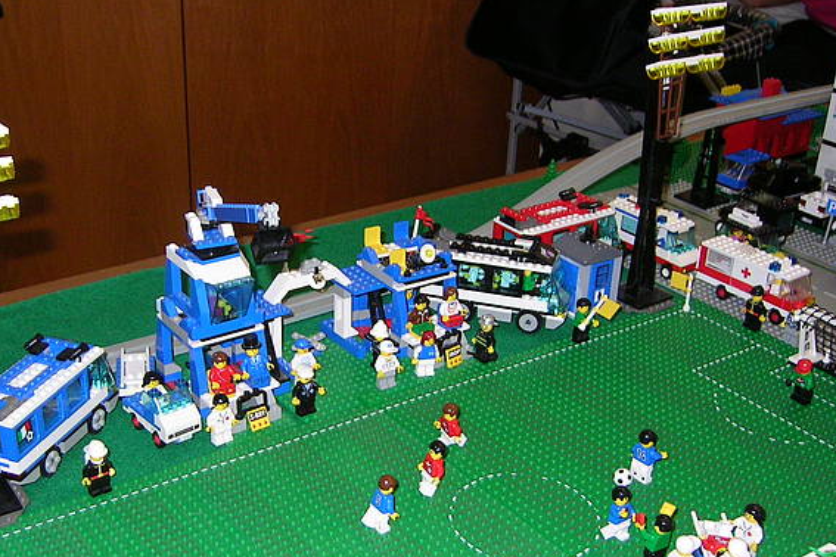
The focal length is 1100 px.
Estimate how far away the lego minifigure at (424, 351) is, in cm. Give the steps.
Edges: (428, 330), (423, 377)
True span ~ 4.2 cm
Apparent span = sqrt((428 - 423)**2 + (377 - 330)**2) = 47 px
Depth = focal length * true span / apparent span = 1100 * 4.2 / 47 = 98.3 cm
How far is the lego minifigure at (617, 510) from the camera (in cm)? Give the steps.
Edges: (626, 486), (609, 540)
True span ~ 3.9 cm
Apparent span = sqrt((626 - 609)**2 + (540 - 486)**2) = 57 px
Depth = focal length * true span / apparent span = 1100 * 3.9 / 57 = 75.3 cm
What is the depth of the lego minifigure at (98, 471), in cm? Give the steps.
Edges: (97, 438), (97, 496)
True span ~ 4.2 cm
Apparent span = 496 - 438 = 58 px
Depth = focal length * true span / apparent span = 1100 * 4.2 / 58 = 79.7 cm
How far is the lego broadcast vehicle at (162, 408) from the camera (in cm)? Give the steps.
Edges: (144, 376), (200, 431)
True span ~ 6.2 cm
Apparent span = sqrt((200 - 144)**2 + (431 - 376)**2) = 78 px
Depth = focal length * true span / apparent span = 1100 * 6.2 / 78 = 87.4 cm
